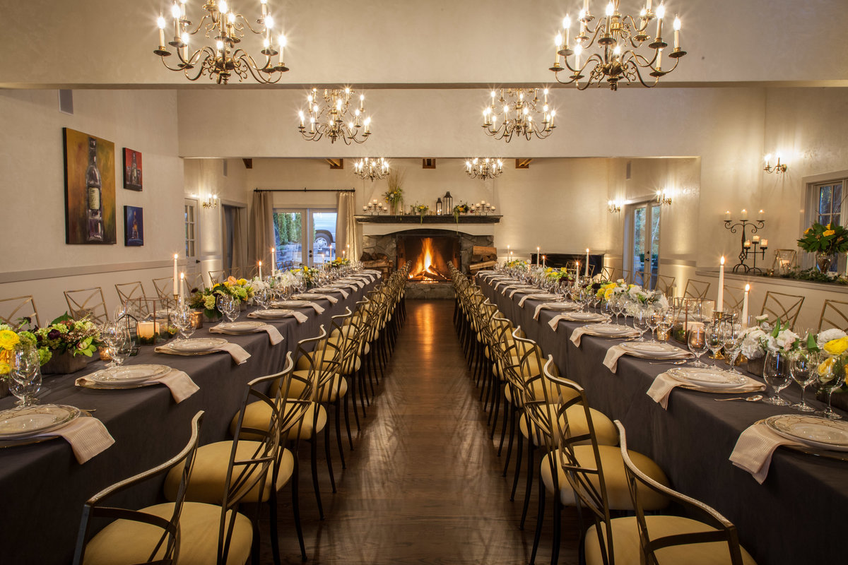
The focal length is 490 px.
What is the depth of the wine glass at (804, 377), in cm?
160.7
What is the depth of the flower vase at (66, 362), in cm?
211.3
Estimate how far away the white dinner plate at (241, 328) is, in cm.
315.8
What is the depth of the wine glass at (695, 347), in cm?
217.8
